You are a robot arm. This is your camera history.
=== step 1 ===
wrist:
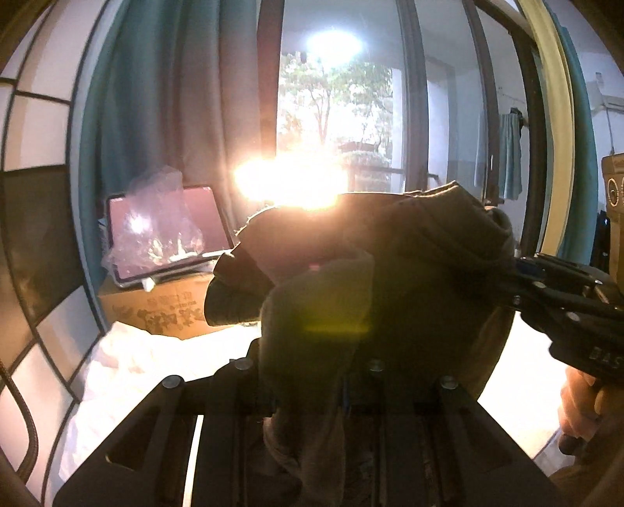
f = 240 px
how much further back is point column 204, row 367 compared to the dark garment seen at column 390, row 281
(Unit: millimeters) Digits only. 193
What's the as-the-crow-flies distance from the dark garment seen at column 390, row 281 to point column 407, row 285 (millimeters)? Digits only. 11
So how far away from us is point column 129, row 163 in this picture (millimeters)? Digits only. 376
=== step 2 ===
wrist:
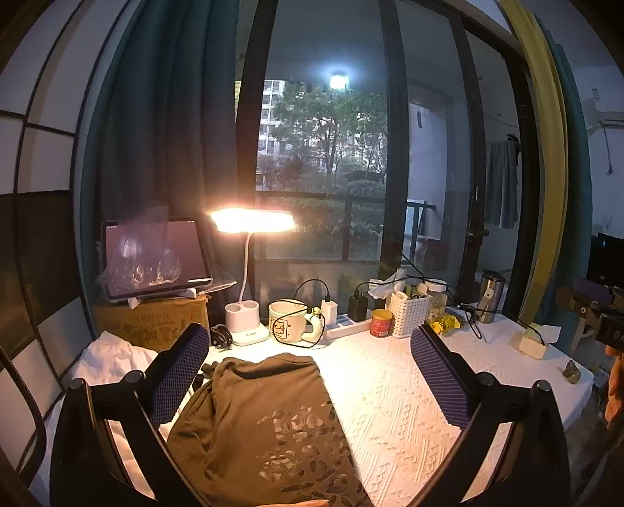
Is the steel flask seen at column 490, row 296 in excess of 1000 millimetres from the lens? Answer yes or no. no
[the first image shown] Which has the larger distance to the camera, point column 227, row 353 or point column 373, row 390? point column 227, row 353
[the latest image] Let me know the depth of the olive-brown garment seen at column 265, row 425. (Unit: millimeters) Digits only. 290
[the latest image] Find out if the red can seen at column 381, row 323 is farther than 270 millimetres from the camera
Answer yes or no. yes
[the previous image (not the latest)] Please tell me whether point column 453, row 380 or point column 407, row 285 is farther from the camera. point column 407, row 285
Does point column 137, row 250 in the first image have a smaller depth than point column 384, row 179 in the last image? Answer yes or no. yes
